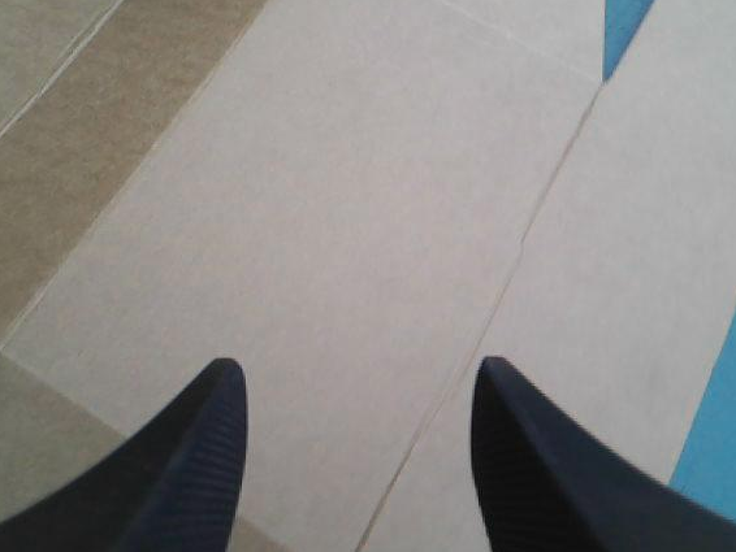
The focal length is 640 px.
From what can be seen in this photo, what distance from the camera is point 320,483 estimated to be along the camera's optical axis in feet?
0.954

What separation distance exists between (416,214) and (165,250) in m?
0.130

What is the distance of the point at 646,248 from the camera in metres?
0.330

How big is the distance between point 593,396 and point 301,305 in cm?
14.3

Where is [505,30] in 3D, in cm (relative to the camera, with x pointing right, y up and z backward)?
(8.1, 14.5, -37.4)

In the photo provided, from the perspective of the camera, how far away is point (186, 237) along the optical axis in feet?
1.073

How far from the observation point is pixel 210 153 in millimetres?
343

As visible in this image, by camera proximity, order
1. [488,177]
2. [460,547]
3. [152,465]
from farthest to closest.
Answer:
[488,177] > [460,547] > [152,465]

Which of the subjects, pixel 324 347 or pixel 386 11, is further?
pixel 386 11

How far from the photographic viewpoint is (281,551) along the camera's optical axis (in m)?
0.282

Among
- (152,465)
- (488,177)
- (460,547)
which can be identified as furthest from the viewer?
(488,177)

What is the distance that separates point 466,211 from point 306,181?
0.086 meters

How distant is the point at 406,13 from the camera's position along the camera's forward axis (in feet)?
1.235

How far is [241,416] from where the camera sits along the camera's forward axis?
118 millimetres

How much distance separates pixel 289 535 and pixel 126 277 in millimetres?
145

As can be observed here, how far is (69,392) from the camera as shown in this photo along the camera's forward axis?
0.986 ft

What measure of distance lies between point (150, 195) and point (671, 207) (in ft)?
0.890

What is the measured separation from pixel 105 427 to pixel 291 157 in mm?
162

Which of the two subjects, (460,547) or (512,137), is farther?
(512,137)

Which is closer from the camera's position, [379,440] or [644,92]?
[379,440]

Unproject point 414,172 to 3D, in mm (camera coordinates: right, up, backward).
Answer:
(25, 56, -342)

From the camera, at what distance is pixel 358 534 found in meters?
0.285

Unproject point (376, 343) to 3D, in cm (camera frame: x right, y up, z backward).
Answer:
(0.4, -3.2, -31.2)
